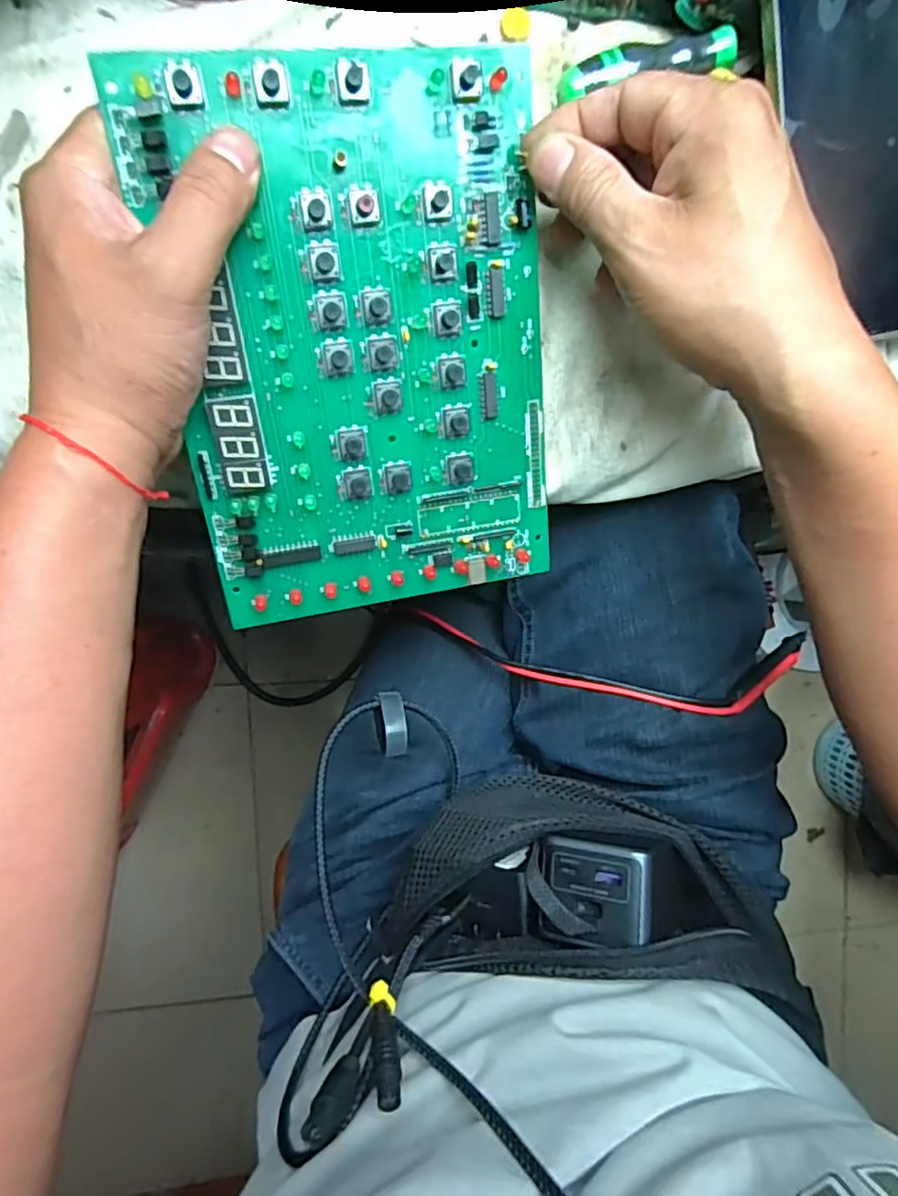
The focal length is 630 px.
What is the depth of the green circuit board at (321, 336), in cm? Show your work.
Endpoints: (314, 47), (310, 617)
True size ≈ 24.4 cm
Apparent size = sqrt((314 - 310)^2 + (617 - 47)^2) = 570 px
Distance from the camera = focal length * true size / apparent size = 630 * 24.4 / 570 = 27.0 cm
